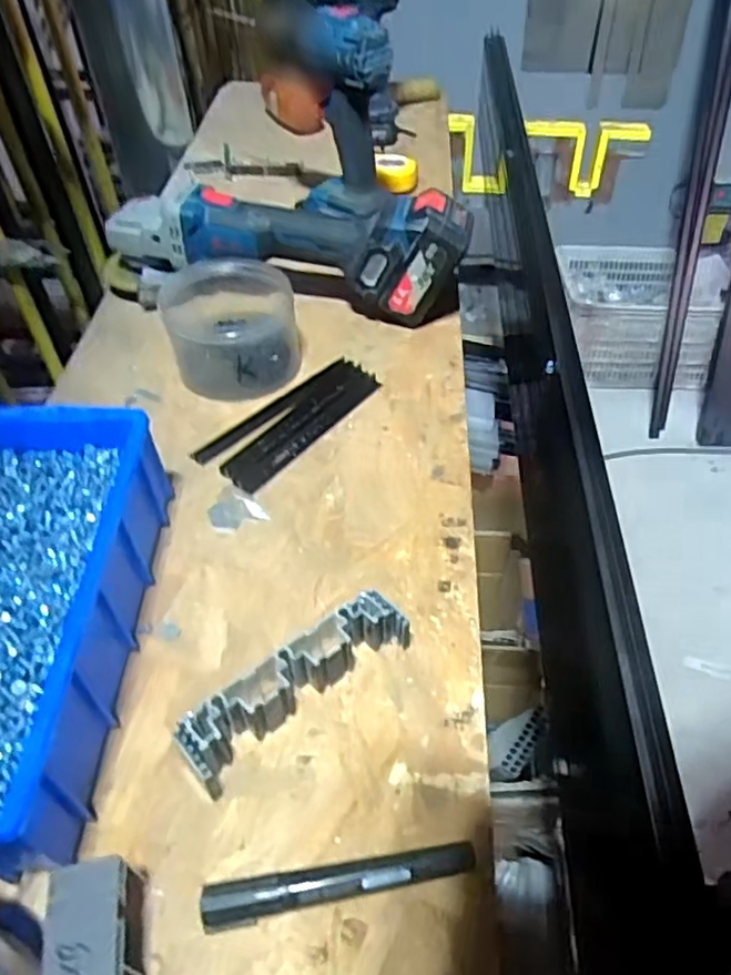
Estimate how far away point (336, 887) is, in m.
0.357
